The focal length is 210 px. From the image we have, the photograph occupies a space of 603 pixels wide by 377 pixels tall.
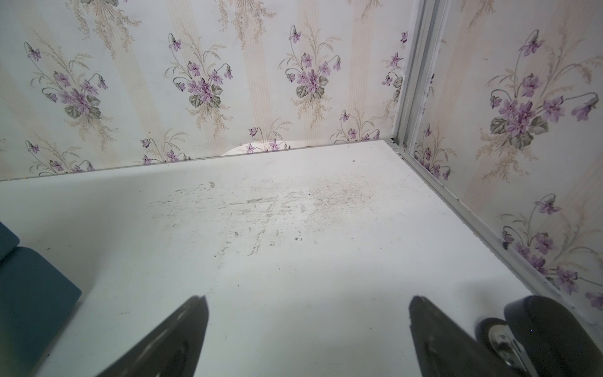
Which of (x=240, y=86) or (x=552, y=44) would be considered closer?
(x=552, y=44)

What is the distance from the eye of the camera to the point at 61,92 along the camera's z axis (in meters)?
0.42

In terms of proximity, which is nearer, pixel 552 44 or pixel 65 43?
pixel 552 44

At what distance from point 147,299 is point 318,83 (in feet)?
1.49

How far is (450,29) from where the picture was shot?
37.4 centimetres

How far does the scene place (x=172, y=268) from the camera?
0.787 feet

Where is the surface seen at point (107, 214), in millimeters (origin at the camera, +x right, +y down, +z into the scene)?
(-295, 38, 318)

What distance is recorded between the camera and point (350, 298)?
0.665 ft

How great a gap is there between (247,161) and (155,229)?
0.627 ft

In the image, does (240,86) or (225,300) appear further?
(240,86)

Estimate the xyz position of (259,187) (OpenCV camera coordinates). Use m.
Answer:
(-0.072, -0.001, 0.353)

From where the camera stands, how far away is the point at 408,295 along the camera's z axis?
20.2cm

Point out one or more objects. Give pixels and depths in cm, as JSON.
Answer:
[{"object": "folded umbrella", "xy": [554, 339], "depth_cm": 12.5}]

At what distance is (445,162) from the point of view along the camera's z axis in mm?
417

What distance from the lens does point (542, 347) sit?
0.13m

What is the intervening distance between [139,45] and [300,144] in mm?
362

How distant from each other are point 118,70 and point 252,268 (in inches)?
18.16

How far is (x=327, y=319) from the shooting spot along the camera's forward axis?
190 millimetres
